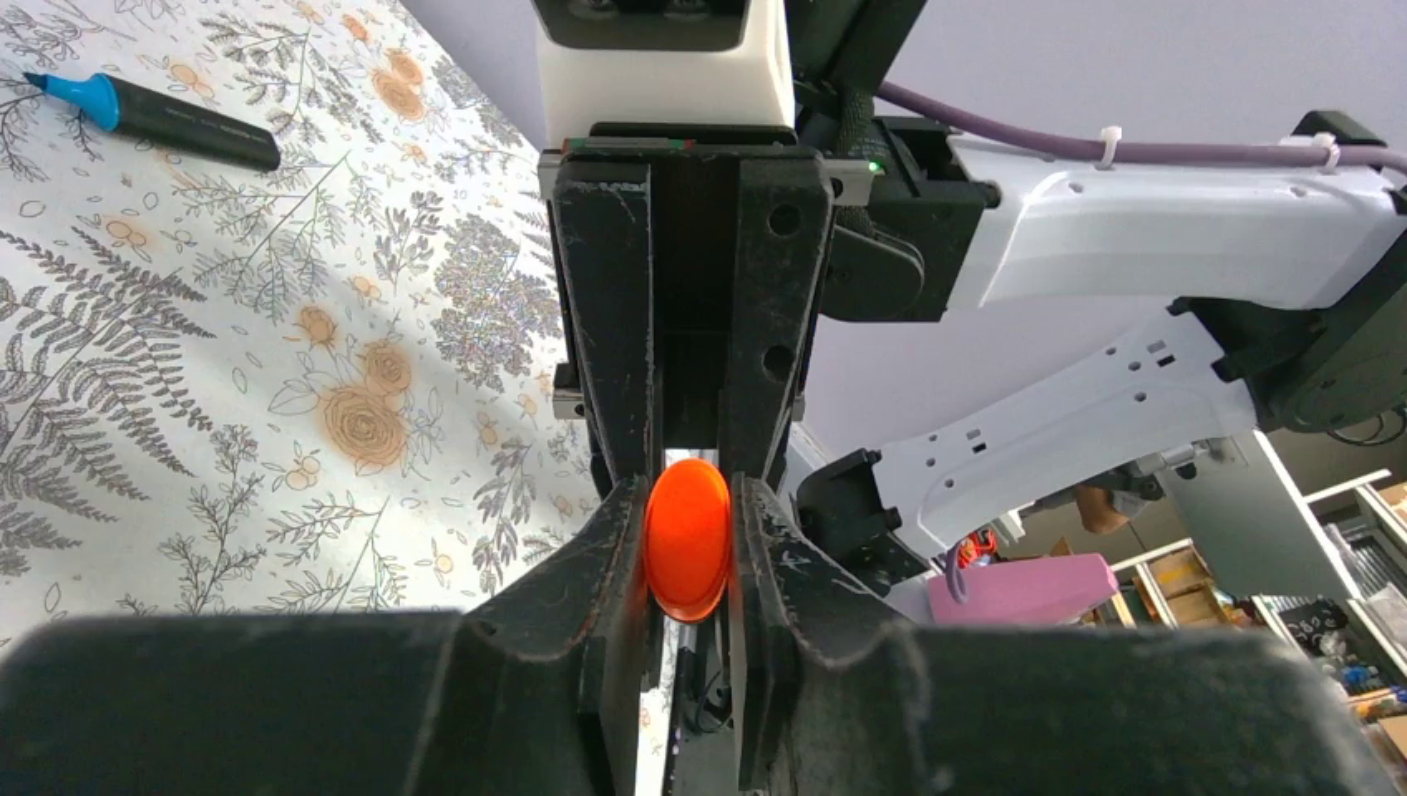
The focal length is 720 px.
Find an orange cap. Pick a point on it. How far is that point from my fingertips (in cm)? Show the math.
Where the fingertips would meet: pixel (696, 495), depth ≈ 14.9 cm
Orange cap: pixel (691, 506), depth ≈ 12.3 cm
Forward = object depth − fingertip depth = 12.3 − 14.9 = -2.6 cm
Right of the fingertips ≈ -0.1 cm
Down from the fingertips ≈ -0.1 cm
Total distance = √(forward² + right² + down²) = √((-2.6)² + (-0.1)² + (-0.1)²) = 2.6 cm
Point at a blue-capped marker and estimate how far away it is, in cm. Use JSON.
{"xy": [130, 108], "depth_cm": 30.5}
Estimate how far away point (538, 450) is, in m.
0.44
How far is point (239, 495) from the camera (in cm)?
28.0
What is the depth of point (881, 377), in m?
0.79
